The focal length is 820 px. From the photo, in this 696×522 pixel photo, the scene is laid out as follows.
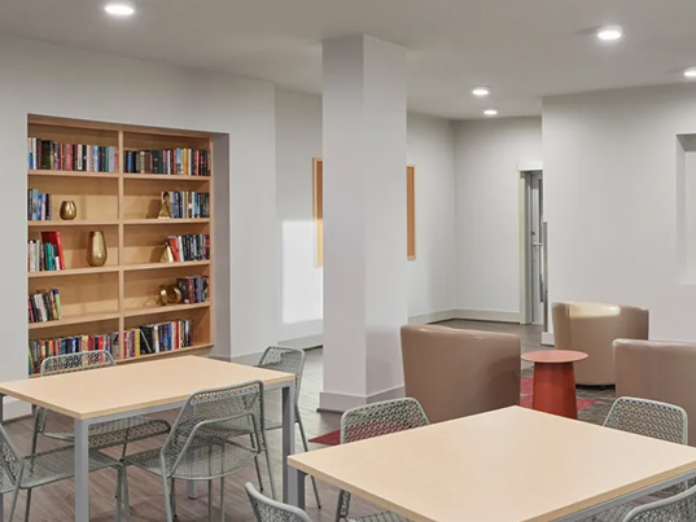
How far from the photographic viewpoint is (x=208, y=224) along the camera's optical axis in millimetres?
8280

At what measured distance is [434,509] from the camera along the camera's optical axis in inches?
82.7

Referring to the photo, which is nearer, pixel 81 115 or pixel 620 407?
pixel 620 407

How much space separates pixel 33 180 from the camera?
7.03 m

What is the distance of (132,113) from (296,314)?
3.18m

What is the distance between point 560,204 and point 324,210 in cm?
412

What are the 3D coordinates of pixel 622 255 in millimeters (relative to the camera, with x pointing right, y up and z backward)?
(3135, 59, -9282)

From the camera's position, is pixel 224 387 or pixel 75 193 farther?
pixel 75 193

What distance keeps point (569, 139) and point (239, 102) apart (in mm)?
3932

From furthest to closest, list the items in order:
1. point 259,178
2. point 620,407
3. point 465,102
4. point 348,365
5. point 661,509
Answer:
1. point 465,102
2. point 259,178
3. point 348,365
4. point 620,407
5. point 661,509

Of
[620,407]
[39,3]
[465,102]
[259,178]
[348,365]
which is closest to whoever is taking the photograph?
[620,407]

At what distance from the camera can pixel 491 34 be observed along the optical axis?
636 centimetres

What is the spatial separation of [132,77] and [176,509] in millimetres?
4245

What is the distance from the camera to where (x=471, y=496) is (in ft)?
7.23

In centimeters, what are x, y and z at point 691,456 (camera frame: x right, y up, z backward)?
(110, -62, -259)

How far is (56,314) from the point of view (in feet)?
22.7

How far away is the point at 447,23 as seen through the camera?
5.98 meters

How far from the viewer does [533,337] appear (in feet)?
33.9

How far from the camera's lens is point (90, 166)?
7.20m

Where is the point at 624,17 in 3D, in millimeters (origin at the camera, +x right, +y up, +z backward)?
(2001, 1766, -5896)

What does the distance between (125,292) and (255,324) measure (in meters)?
1.36

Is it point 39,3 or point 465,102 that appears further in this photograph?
point 465,102

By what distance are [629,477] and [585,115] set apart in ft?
25.2
